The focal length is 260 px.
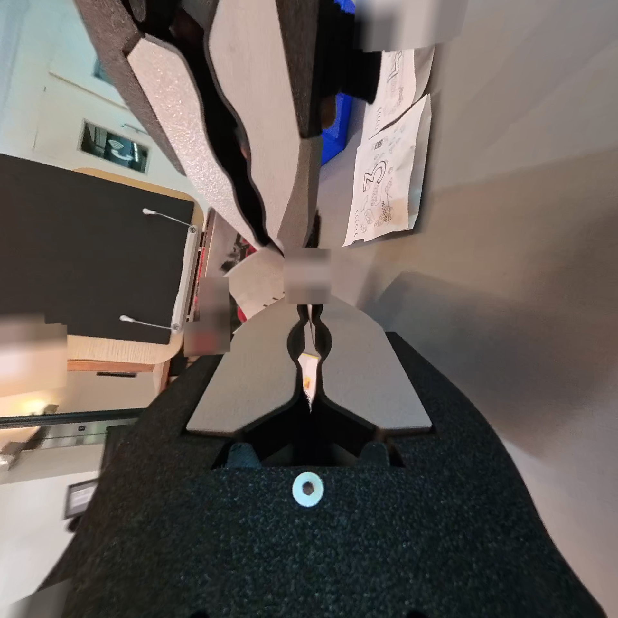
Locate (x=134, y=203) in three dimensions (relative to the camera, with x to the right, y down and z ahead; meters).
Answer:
(-0.329, -0.198, 0.487)

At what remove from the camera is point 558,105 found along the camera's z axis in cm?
17.9

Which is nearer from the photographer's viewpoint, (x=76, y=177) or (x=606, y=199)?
(x=606, y=199)

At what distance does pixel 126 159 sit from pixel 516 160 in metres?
5.242

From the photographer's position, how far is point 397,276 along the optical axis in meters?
0.272

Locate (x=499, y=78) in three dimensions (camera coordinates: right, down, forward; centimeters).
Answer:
(15.8, -19.1, 21.5)

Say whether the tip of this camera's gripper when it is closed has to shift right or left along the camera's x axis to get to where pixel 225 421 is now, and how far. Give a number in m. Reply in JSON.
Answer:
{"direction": "left", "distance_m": 0.021}

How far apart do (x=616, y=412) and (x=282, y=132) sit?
0.698ft

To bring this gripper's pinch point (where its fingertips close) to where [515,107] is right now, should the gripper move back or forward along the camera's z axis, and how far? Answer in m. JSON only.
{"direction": "forward", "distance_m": 0.057}

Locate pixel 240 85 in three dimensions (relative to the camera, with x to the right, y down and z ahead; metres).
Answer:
(-0.022, -0.073, 0.084)

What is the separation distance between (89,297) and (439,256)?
0.556 metres

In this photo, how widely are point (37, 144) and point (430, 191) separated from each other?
5.292 m

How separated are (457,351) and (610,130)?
0.163 m

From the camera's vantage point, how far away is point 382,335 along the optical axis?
0.094m

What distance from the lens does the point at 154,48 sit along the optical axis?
8.8cm

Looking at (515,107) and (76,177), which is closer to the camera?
(515,107)

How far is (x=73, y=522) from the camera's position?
311.2 cm

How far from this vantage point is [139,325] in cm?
48.3

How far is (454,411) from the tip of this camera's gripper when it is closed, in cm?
9.2

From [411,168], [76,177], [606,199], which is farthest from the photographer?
[76,177]

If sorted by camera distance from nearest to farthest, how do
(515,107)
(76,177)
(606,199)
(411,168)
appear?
1. (606,199)
2. (515,107)
3. (411,168)
4. (76,177)

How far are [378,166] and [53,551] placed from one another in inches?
227.82

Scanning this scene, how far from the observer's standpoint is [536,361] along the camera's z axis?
168 millimetres

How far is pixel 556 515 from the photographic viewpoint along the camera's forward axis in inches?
5.91

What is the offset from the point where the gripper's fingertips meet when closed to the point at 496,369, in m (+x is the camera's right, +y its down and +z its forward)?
(0.135, 0.052, 0.042)

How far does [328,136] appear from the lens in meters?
0.359

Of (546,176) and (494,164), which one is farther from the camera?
(494,164)
